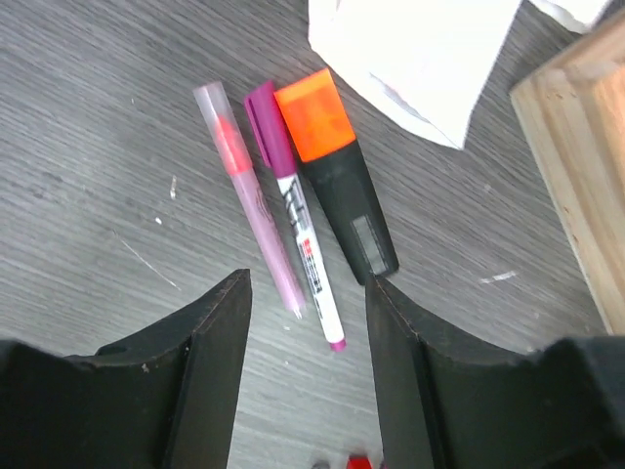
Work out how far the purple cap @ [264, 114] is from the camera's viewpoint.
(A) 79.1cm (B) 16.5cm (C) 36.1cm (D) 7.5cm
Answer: (B) 16.5cm
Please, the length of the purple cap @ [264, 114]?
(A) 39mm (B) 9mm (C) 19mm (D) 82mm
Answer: (A) 39mm
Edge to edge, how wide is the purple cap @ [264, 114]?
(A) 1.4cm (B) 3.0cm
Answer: (A) 1.4cm
